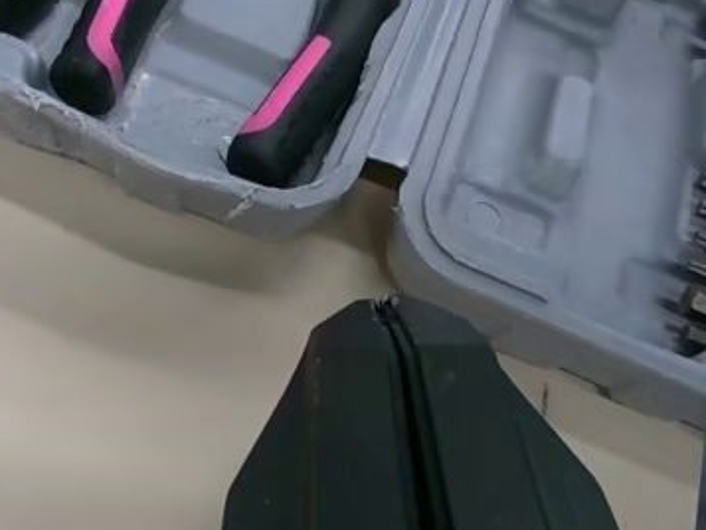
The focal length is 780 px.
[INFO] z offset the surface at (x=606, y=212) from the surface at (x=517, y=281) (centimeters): 2.3
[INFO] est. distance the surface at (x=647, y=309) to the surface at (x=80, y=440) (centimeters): 10.5
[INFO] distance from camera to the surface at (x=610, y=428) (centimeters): 14.4
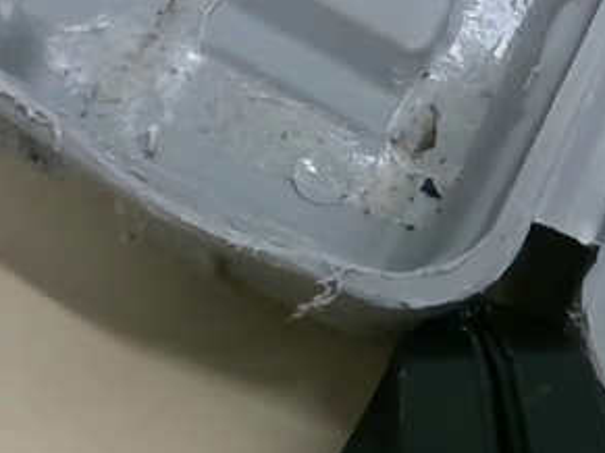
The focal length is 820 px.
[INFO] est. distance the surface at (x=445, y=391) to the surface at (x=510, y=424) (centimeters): 0.6
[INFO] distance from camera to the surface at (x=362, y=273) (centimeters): 7.8
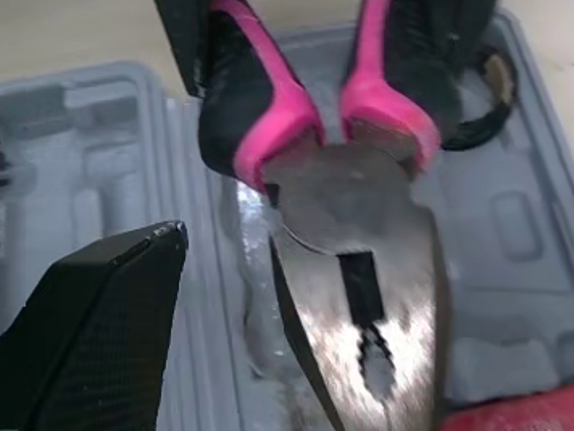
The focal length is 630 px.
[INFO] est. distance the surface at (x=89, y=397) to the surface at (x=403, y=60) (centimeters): 8.0
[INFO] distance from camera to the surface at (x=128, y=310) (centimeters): 8.0
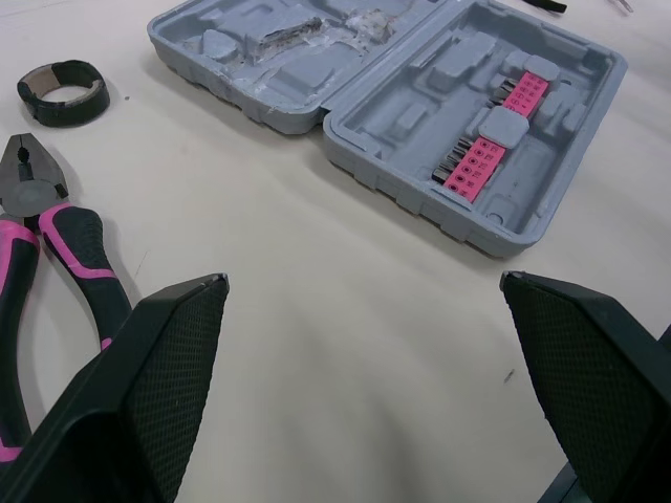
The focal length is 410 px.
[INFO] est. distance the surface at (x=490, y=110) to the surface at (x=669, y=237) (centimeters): 11.1
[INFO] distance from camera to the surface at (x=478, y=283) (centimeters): 18.0
